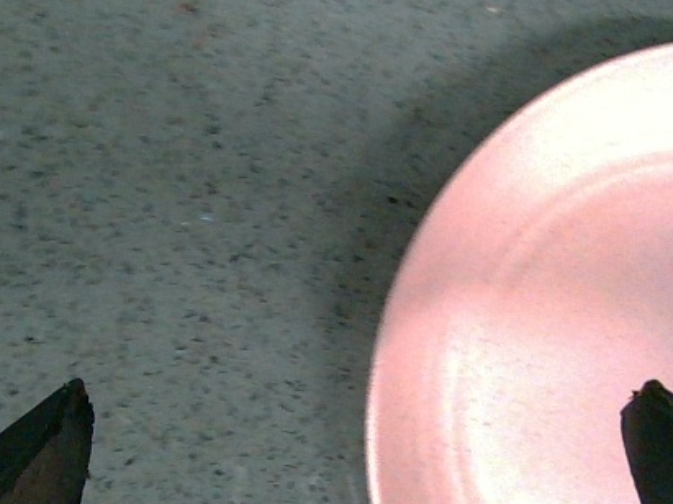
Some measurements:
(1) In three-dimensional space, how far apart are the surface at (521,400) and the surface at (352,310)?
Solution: 2.3 inches
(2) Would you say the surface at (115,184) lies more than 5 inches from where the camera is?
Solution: yep
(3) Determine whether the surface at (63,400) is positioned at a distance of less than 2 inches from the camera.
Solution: nope
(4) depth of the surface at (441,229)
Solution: 7.2 inches
